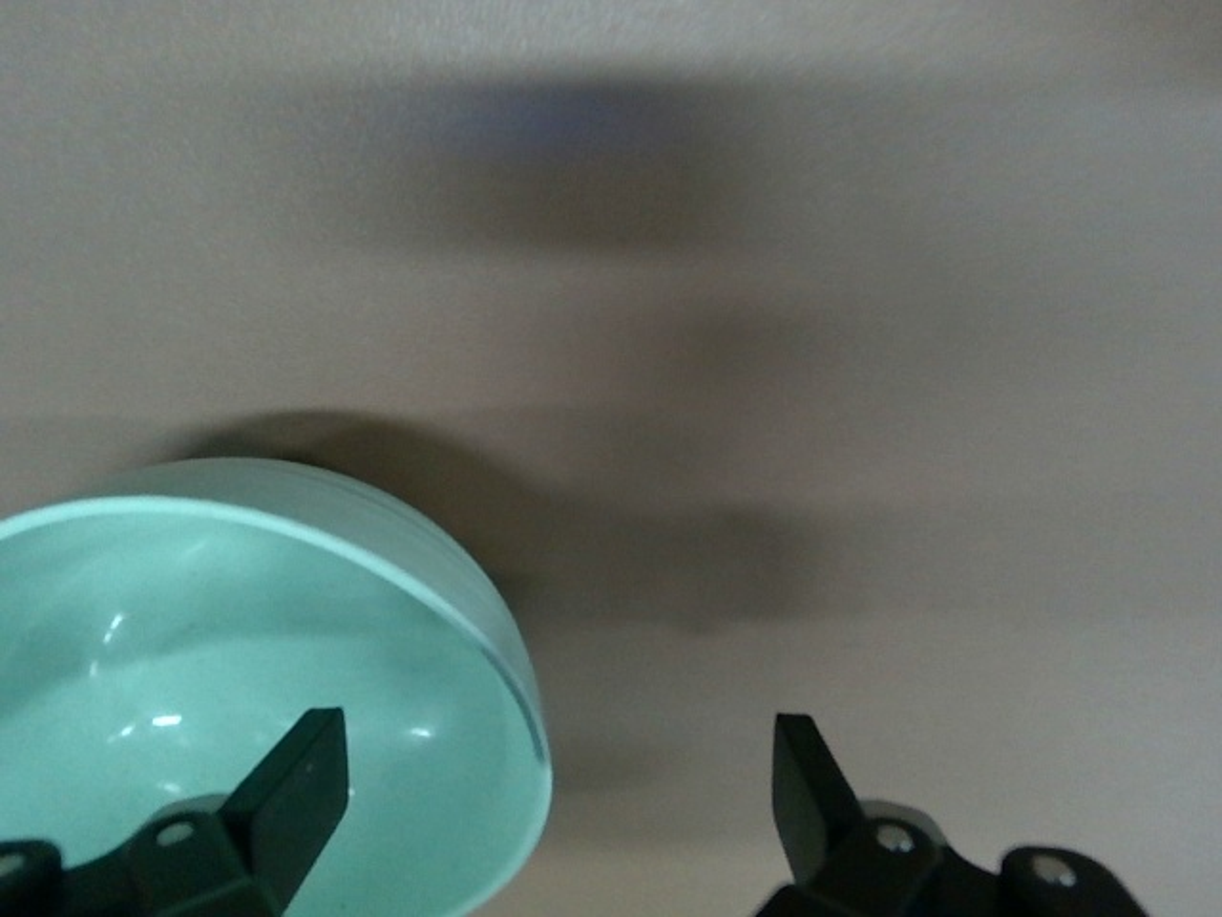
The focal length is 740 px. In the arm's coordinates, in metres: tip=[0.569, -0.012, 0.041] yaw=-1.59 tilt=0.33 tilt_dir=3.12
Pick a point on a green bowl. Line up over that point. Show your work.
Green bowl: pixel (193, 602)
Spot straight below the gripper: (574, 612)
Offset right in the image ≈ -0.096 m
Offset up in the image ≈ 0.012 m
Image right, in the arm's axes = (cos(yaw), sin(yaw)) = (cos(-1.59), sin(-1.59)) = (-0.019, -1.000)
Image up, in the arm's axes = (-sin(yaw), cos(yaw)) = (1.000, -0.019)
Move = offset right × image right + offset up × image up = -0.096 × (-0.019, -1.000) + 0.012 × (1.000, -0.019) = (0.014, 0.096) m
New position = tip + move = (0.569, -0.012) + (0.014, 0.096) = (0.583, 0.084) m
Distance to move = √(0.014² + 0.096²) = 0.097 m
Lined up before moving (within 0.02 m)? 0.097 ≥ 0.02, so no
